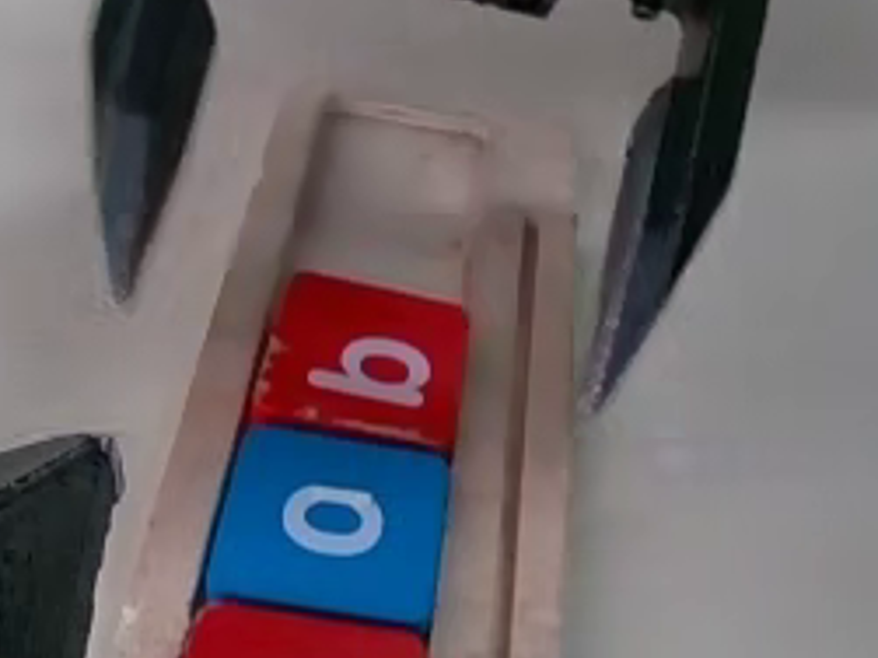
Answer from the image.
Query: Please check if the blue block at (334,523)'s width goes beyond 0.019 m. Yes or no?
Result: yes
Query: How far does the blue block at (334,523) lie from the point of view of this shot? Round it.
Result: about 0.20 m
